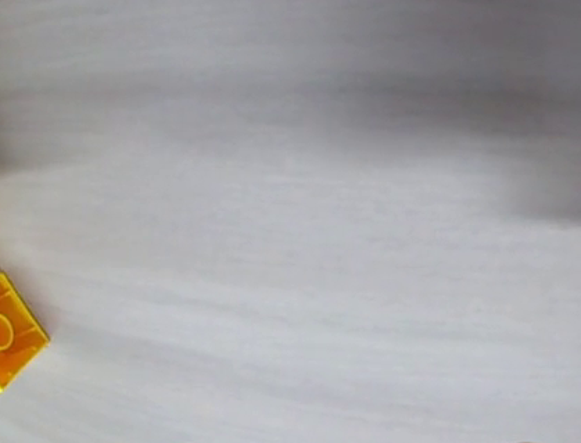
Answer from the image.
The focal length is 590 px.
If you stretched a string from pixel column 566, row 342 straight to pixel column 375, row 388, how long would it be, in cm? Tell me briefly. The Euclidean distance from pixel column 566, row 342 to pixel column 375, row 388 measures 5.4 cm.
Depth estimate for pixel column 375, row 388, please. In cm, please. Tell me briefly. From the lens, pixel column 375, row 388 is about 15.8 cm away.
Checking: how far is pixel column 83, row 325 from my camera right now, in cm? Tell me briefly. The depth of pixel column 83, row 325 is 18.9 cm.
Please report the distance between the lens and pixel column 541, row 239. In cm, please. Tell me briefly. Pixel column 541, row 239 has a depth from the camera of 12.3 cm.
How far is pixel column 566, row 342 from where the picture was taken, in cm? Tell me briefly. The range from the camera to pixel column 566, row 342 is 13.2 cm.
